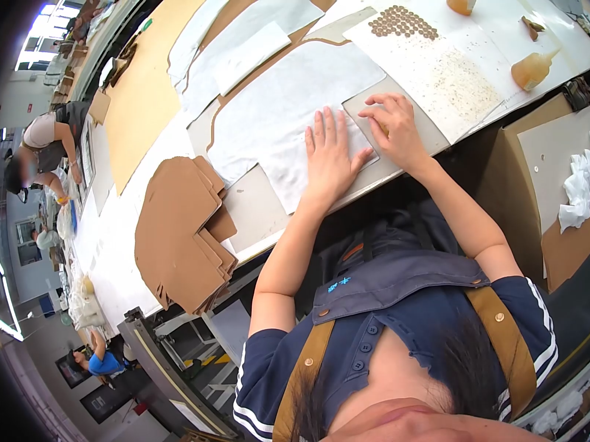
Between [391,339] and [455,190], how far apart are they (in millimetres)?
259

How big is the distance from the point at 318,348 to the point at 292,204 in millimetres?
270

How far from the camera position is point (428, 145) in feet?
1.118

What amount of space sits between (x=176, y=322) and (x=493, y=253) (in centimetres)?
103.5

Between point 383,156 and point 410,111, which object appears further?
point 383,156

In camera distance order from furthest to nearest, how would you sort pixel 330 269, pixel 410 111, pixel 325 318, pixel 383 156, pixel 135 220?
pixel 135 220, pixel 330 269, pixel 383 156, pixel 410 111, pixel 325 318

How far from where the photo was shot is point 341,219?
64.0cm

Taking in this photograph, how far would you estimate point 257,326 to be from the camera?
34.3cm

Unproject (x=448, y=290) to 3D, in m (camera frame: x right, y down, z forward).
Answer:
(0.177, 0.084, 0.213)

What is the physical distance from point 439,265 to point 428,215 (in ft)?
0.818

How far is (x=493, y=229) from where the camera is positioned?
27.9 centimetres

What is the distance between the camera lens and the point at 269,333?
315 mm

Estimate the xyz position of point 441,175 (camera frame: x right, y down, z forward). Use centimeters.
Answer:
(23.9, -7.6, 31.1)

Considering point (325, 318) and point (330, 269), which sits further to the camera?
point (330, 269)

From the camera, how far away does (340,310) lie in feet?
0.850

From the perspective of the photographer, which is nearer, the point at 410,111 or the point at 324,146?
the point at 410,111

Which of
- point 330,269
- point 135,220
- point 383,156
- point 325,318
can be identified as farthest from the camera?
point 135,220

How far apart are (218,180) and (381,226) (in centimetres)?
38.5

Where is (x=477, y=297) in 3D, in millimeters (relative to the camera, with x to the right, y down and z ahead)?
(203, 89, 183)

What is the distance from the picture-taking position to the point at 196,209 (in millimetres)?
487

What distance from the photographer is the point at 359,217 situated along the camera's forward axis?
60.8 centimetres

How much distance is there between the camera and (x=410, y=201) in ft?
1.615

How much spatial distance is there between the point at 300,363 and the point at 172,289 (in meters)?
0.463
